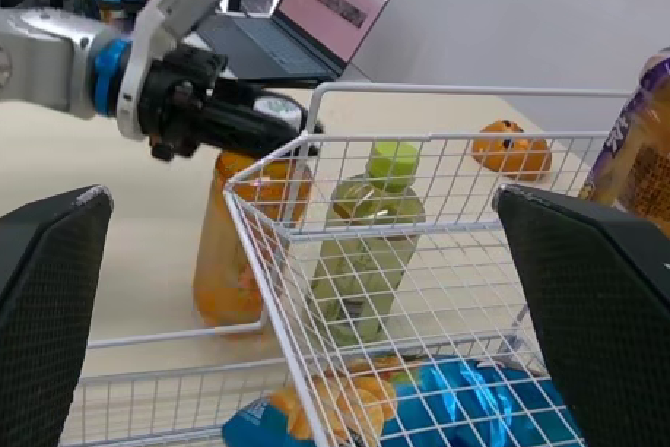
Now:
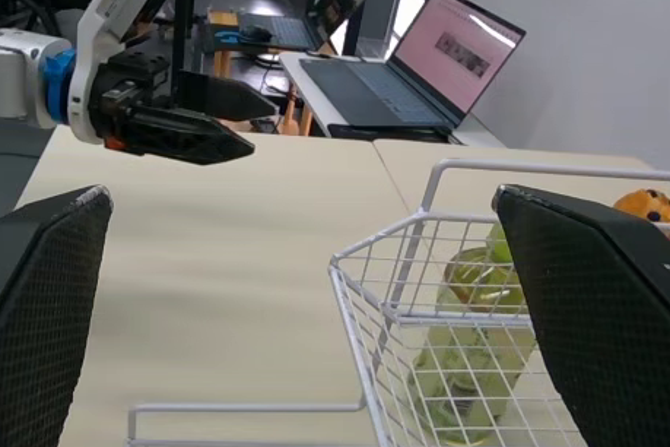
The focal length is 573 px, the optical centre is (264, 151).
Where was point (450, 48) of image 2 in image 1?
[330, 1]
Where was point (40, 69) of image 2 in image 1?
moved
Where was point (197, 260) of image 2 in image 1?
hidden
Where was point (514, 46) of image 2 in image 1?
out of view
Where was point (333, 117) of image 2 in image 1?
hidden
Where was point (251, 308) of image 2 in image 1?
[154, 254]
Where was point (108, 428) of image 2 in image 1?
hidden
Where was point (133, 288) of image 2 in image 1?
hidden
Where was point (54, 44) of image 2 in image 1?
moved
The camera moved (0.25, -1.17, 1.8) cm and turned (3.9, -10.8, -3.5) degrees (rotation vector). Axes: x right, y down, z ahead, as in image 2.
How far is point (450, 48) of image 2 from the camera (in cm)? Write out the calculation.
Match in image 1: (330, 1)
Lens distortion: small
With the camera's turn undone = (330, 1) rotated by (-3.9, 10.8, 3.5) degrees = (450, 44)
Parallax in y = 44 - 48 = -4 px, too small to triangulate
Estimated depth: about 113.7 cm
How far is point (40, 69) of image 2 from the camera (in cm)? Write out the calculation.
Match in image 1: it moved, so can't triangulate
Estimated depth: about 34.8 cm
